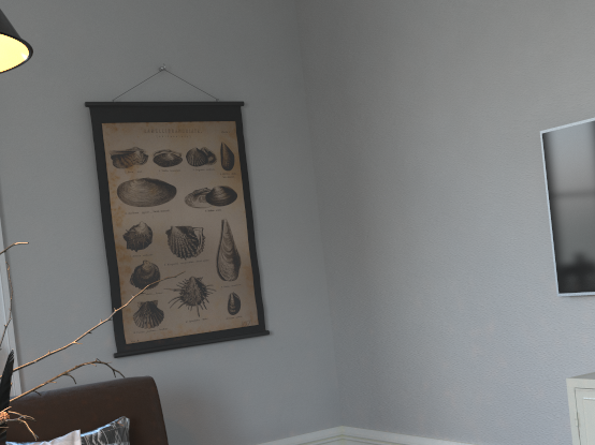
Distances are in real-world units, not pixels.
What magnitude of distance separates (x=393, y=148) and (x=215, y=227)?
915 millimetres

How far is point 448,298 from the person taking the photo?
404 centimetres

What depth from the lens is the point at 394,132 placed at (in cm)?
428

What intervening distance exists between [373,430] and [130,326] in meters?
1.28

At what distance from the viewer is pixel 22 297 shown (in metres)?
4.03

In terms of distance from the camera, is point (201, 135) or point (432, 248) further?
point (201, 135)

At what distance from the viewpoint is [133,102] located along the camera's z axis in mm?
4343

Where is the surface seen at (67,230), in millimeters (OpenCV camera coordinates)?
(-1005, 34, 4170)

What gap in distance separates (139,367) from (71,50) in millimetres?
1435

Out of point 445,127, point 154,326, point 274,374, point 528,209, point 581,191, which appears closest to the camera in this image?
point 581,191

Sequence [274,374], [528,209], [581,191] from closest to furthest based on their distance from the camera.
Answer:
[581,191] < [528,209] < [274,374]

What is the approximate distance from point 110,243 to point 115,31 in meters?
0.97

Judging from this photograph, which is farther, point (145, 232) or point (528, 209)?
point (145, 232)

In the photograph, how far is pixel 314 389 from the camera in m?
4.73

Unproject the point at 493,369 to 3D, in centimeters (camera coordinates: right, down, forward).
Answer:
(80, 60, 383)

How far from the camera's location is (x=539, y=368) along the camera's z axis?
11.9 ft

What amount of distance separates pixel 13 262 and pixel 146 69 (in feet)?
3.58

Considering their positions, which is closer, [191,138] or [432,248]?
[432,248]

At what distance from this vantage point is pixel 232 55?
4.69m

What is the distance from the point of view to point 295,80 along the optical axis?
4866 millimetres

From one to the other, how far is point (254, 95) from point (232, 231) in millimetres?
692

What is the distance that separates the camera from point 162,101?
4473mm

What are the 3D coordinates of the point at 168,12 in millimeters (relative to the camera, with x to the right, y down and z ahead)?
(-604, -979, 4536)
